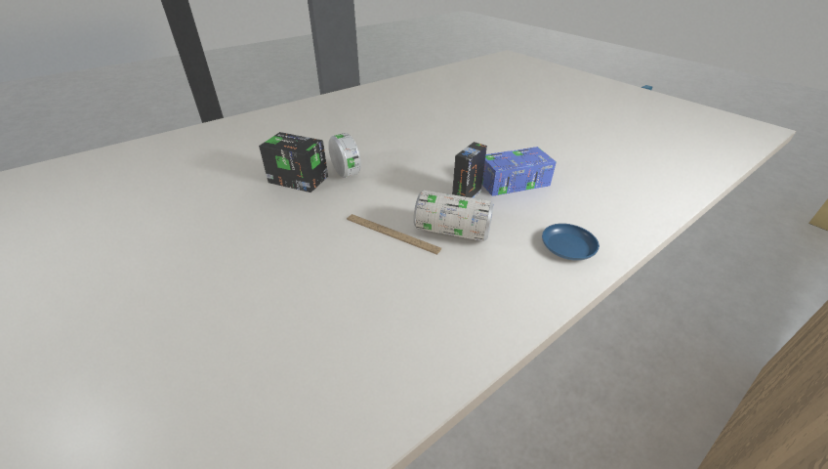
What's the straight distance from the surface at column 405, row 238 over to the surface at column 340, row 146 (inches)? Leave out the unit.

9

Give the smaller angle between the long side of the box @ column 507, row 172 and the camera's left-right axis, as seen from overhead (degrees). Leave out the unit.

18

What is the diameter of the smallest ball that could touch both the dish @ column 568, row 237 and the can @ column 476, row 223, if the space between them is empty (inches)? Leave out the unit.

3

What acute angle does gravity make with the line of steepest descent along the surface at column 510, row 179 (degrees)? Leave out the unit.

0

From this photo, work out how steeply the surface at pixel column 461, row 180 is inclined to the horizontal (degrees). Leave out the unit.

89

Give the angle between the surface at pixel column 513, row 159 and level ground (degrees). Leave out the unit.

0

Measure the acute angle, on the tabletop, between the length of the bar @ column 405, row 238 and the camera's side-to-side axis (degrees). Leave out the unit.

30

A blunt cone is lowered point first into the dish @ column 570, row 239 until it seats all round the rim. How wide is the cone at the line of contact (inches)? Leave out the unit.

3

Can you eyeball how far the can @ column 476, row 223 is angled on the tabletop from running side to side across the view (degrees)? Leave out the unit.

16

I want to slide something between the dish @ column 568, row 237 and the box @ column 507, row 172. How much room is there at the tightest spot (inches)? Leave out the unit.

5

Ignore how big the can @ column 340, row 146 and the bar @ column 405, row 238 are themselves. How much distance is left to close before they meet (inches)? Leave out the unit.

4

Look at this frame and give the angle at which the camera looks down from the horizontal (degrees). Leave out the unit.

39

